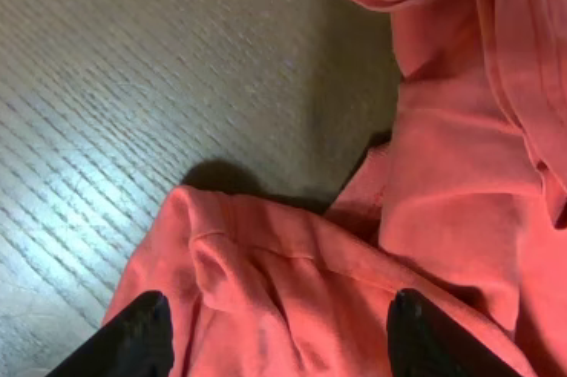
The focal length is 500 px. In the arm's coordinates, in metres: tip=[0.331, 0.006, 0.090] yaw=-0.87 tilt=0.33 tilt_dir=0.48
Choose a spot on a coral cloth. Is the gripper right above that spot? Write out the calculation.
Coral cloth: at (561, 192)
Going straight down, the gripper lands at: (260, 199)
Offset right in the picture ≈ 0.102 m
Offset up in the picture ≈ 0.007 m
Picture right, in the arm's axes = (cos(yaw), sin(yaw)) = (cos(-0.87), sin(-0.87)) = (0.645, -0.764)
Picture up, in the arm's axes = (-sin(yaw), cos(yaw)) = (0.764, 0.645)
Move = offset right * picture right + offset up * picture up = 0.102 * (0.645, -0.764) + 0.007 * (0.764, 0.645) = (0.071, -0.073) m
Target = tip + move = (0.331, 0.006) + (0.071, -0.073) = (0.402, -0.067) m
Distance to move = sqrt(0.071^2 + (-0.073)^2) = 0.102 m
Lined up (within 0.02 m)? 0.102 >= 0.02, so no
